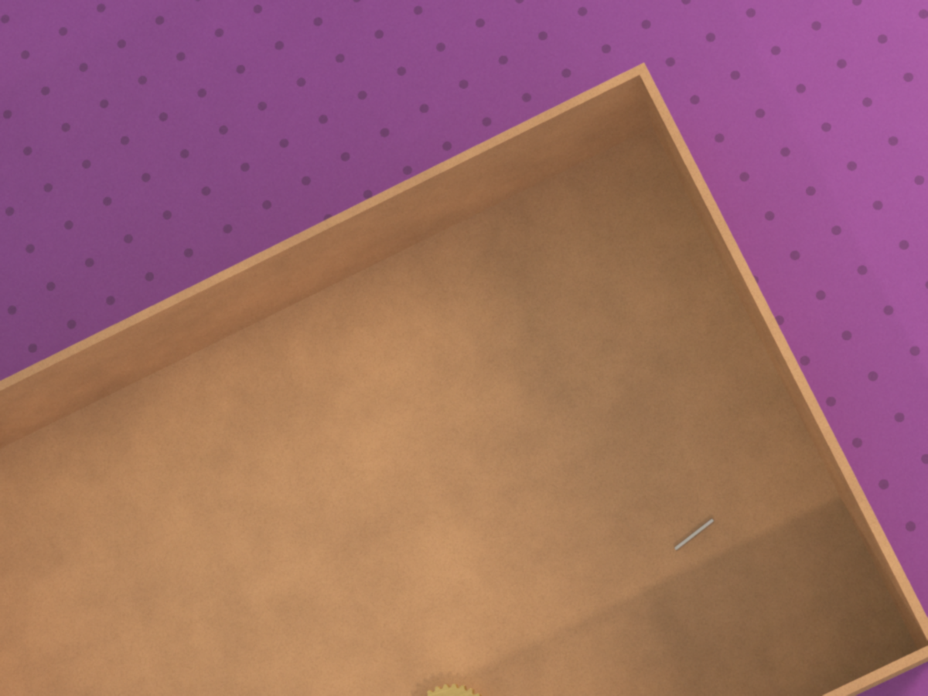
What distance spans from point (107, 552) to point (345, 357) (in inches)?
8.17

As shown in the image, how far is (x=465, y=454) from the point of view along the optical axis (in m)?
1.47

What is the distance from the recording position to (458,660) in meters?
1.44

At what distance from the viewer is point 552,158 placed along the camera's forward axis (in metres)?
1.46

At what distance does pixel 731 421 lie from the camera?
1.44 meters

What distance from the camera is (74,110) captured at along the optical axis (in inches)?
61.34

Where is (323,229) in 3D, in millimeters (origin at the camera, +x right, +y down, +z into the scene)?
(-88, -74, 1388)

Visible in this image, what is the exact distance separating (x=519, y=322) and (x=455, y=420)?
7.8 cm

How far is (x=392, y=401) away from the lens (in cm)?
148.1

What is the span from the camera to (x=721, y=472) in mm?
1439

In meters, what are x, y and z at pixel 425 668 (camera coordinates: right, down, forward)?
(-0.025, 0.209, 1.445)

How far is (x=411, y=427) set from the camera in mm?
1476

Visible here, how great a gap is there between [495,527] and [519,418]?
0.241ft

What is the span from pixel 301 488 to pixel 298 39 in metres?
0.32

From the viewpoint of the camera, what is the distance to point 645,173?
1.48 metres

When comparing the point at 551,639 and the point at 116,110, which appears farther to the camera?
the point at 116,110

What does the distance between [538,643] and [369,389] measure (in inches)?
8.04

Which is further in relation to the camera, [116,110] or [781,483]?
[116,110]

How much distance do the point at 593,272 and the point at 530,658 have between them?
0.26m

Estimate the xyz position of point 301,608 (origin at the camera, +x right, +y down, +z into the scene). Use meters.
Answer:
(-0.108, 0.172, 1.465)
